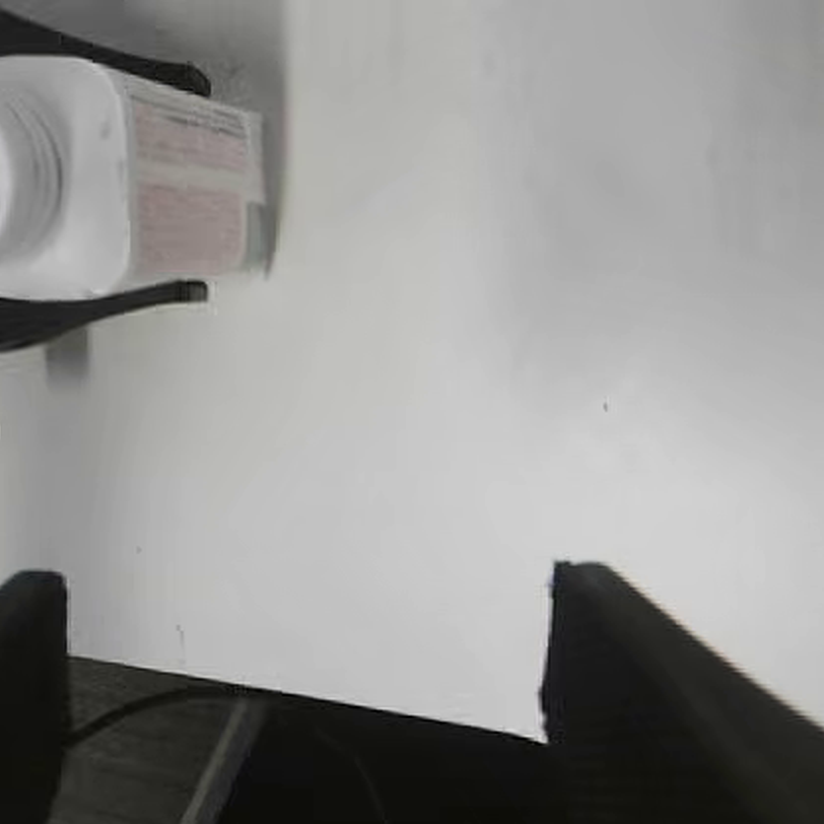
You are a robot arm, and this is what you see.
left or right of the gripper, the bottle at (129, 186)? Left.
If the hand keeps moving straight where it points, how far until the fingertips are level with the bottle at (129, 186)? ~15.0 centimetres.
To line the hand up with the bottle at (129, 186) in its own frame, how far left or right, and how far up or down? 4.2 centimetres left, then 3.0 centimetres up.
